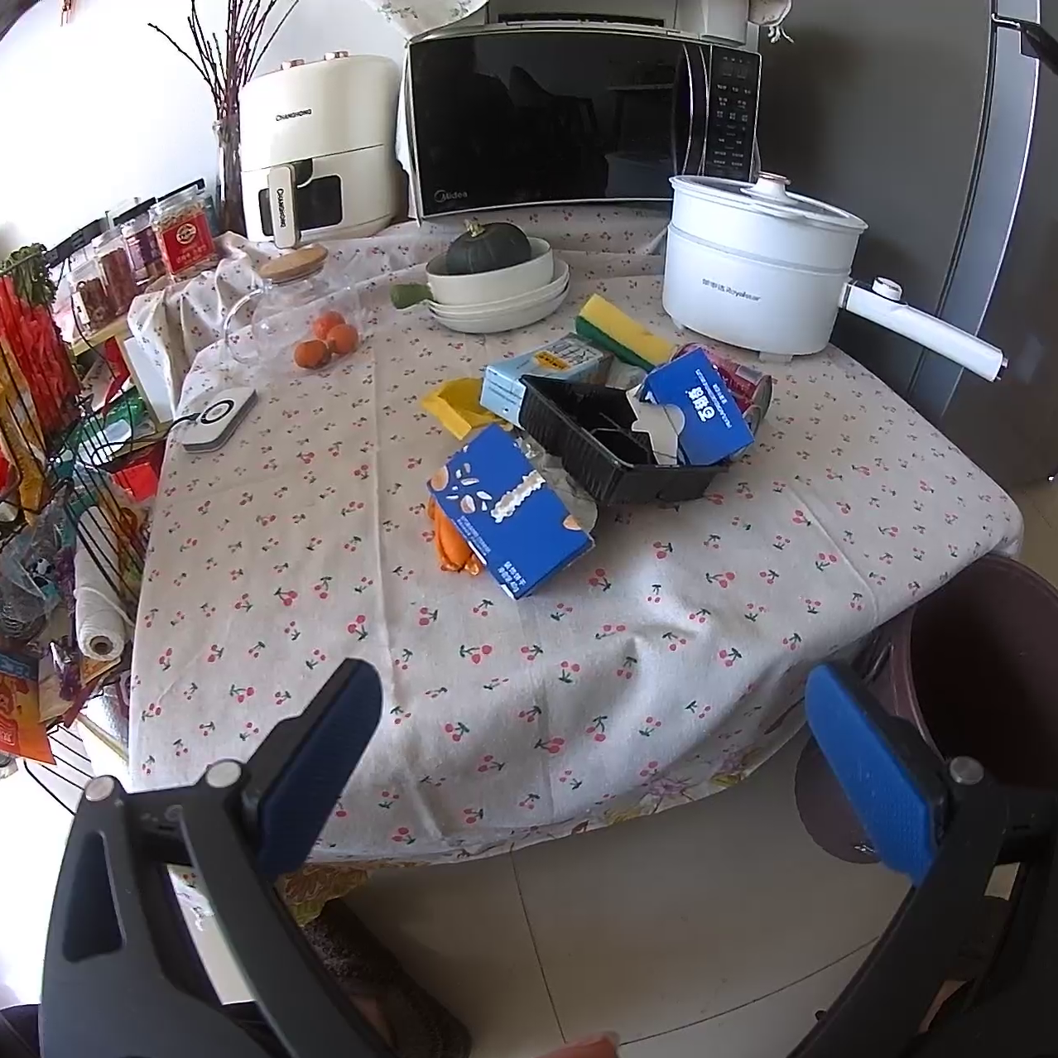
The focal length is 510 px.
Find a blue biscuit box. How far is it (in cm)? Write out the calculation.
Position in the image: (497, 498)
Opposite edges: (458, 450), (554, 573)
Apparent span = sqrt((554 - 458)**2 + (573 - 450)**2) = 156 px
Actual span ~ 9.2 cm
Distance = focal length * actual span / apparent span = 510 * 9.2 / 156 = 30.1 cm
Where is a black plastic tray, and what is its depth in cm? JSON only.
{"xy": [612, 464], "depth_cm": 27.2}
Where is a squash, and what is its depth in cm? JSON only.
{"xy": [501, 244], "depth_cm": 50.4}
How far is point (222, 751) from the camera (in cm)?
21.4
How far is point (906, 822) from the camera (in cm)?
5.9
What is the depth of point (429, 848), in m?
0.253
